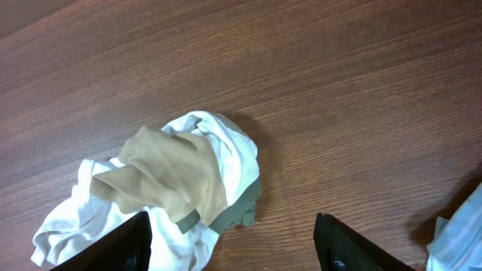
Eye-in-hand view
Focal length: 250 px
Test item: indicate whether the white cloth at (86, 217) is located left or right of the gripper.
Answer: Left.
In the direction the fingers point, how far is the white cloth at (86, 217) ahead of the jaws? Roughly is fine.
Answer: 12 centimetres.
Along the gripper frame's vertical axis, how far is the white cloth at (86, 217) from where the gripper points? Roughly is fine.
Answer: Down: 11 centimetres.
